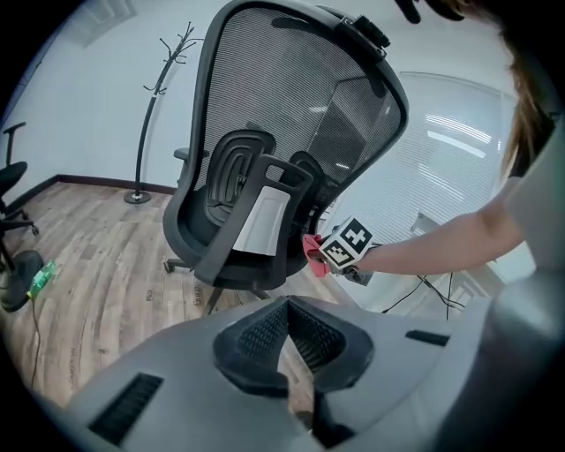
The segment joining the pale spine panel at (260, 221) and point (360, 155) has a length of 13 inches.
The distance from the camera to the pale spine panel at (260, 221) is 11 inches.
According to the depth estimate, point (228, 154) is 10 inches from the camera.
